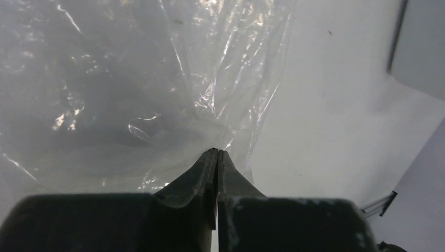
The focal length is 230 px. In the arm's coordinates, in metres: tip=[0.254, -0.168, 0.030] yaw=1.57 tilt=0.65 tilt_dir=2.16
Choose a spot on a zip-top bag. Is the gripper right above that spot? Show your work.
Zip-top bag: at (131, 78)
Spot straight below the gripper: (202, 137)
Offset right in the picture ≈ -0.040 m
Offset up in the picture ≈ 0.052 m
Picture right, in the arm's axes = (cos(yaw), sin(yaw)) = (cos(1.57), sin(1.57)) = (0.001, 1.000)
Picture up, in the arm's axes = (-sin(yaw), cos(yaw)) = (-1.000, 0.001)
Move = offset right * picture right + offset up * picture up = -0.040 * (0.001, 1.000) + 0.052 * (-1.000, 0.001) = (-0.052, -0.040) m
Target = tip + move = (0.254, -0.168) + (-0.052, -0.040) = (0.202, -0.208) m
Distance to move = sqrt((-0.052)^2 + (-0.040)^2) = 0.066 m
Lined up (within 0.02 m)? 0.066 >= 0.02, so no
